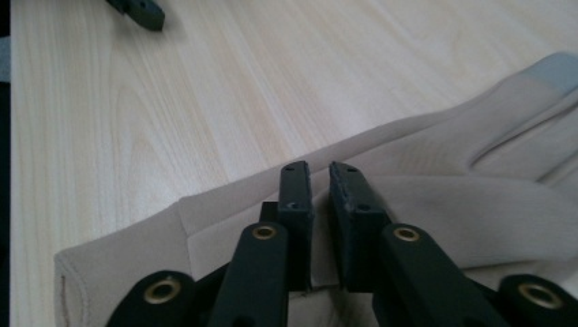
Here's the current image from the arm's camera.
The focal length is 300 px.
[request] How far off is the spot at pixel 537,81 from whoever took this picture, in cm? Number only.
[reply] 13.1
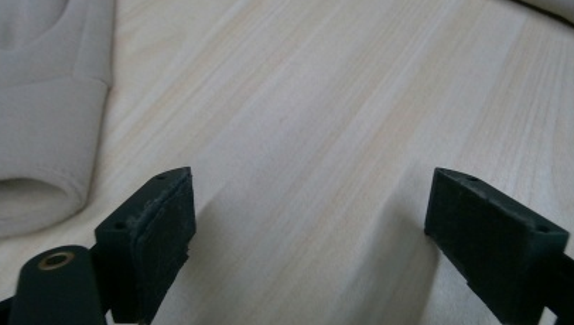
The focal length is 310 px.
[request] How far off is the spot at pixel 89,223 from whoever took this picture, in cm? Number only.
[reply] 10.8
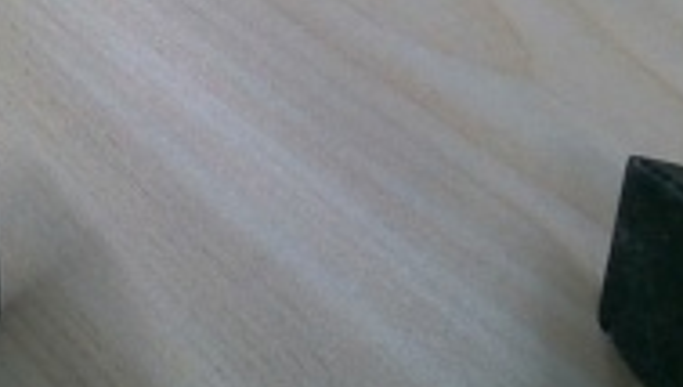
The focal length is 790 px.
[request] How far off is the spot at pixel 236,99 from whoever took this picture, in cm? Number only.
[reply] 11.8
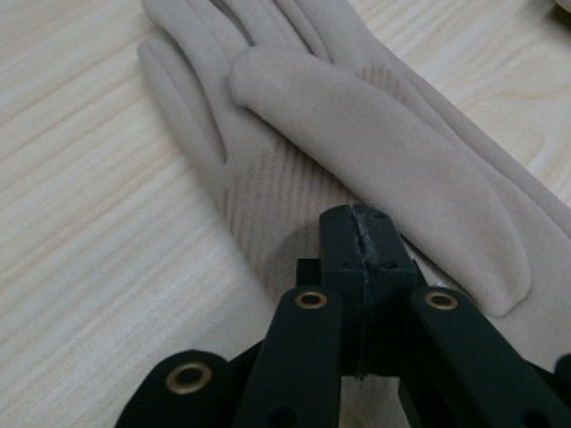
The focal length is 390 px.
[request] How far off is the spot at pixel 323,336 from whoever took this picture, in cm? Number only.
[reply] 6.1
